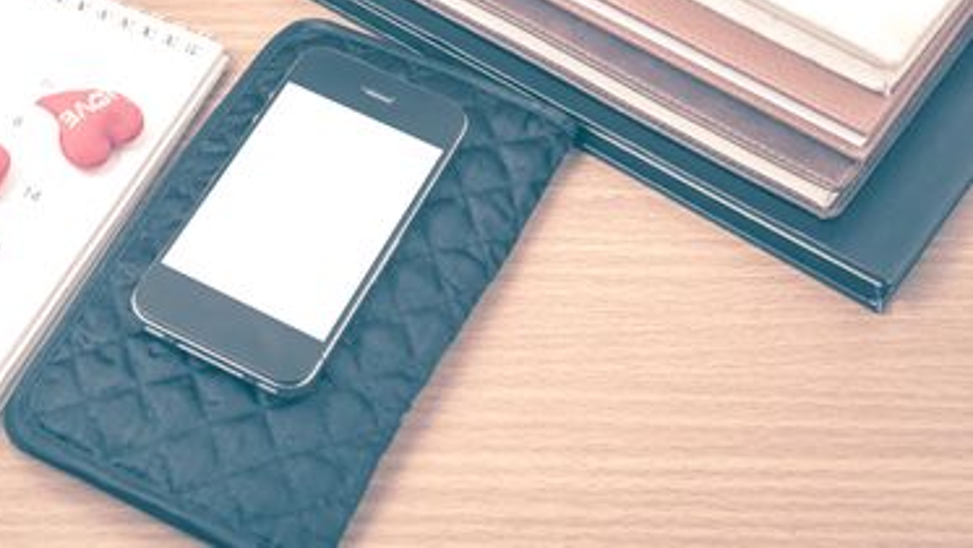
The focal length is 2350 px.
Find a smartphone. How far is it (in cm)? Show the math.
Location: (301, 220)
Edges: (199, 356), (405, 82)
Span in the image = √((405 − 199)² + (356 − 82)²) = 343 px
Actual span ≈ 11.2 cm
Distance = focal length × actual span / span in the image = 2350 × 11.2 / 343 = 76.7 cm
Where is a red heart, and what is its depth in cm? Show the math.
Location: (92, 123)
Edges: (40, 105), (139, 131)
Span in the image = √((139 − 40)² + (131 − 105)²) = 102 px
Actual span ≈ 3.4 cm
Distance = focal length × actual span / span in the image = 2350 × 3.4 / 102 = 78.3 cm
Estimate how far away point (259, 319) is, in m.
0.75
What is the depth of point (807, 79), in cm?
73.2
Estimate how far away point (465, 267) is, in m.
0.77
